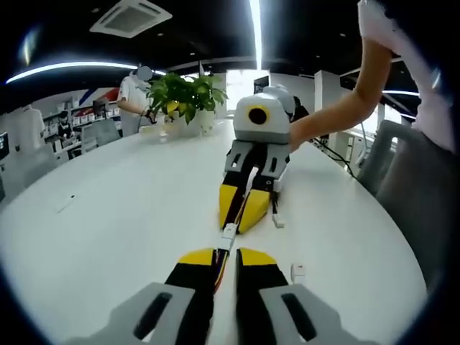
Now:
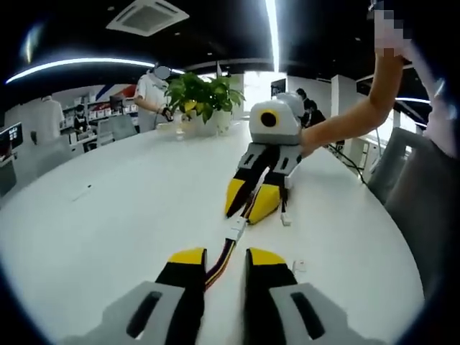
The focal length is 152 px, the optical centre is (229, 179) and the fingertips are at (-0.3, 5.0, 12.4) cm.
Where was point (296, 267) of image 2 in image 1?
[294, 272]
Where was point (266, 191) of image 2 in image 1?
[257, 197]
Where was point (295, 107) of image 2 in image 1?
[286, 102]
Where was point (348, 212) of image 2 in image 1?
[340, 208]
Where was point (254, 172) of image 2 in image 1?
[244, 176]
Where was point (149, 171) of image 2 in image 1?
[134, 176]
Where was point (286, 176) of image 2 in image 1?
[276, 179]
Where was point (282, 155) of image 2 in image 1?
[270, 155]
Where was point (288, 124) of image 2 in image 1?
[279, 121]
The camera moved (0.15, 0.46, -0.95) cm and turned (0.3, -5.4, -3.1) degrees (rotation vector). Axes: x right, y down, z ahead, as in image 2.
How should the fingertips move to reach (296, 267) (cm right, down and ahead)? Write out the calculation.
Same point in image 1: (294, 272)
Lens distortion: too large to triangulate
Depth ≈ 10.8 cm
Right of the camera ≈ 5.9 cm
Down from the camera ≈ 7.8 cm
From the fingertips = (right, down, depth) − fingertips = (5.9, 7.8, 10.8) − (-0.3, 5.0, 12.4) = (6.2, 2.8, -1.6) cm
If I closed now, would that point be between the fingertips? no
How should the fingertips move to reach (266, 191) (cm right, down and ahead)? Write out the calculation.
Same point in image 1: (257, 197)
Lens distortion: small
Corrected for the turn = (257, 197) rotated by (-0.3, 5.4, 3.1) degrees = (271, 200)
Disparity in y = 200 − 191 = 9 px, too small to triangulate
Depth ≈ 16.6 cm
Right of the camera ≈ 4.2 cm
Down from the camera ≈ 1.4 cm
From the fingertips = (right, down, depth) − fingertips = (4.2, 1.4, 16.6) − (-0.3, 5.0, 12.4) = (4.5, -3.6, 4.2) cm
If I closed now, would that point be between the fingertips? no
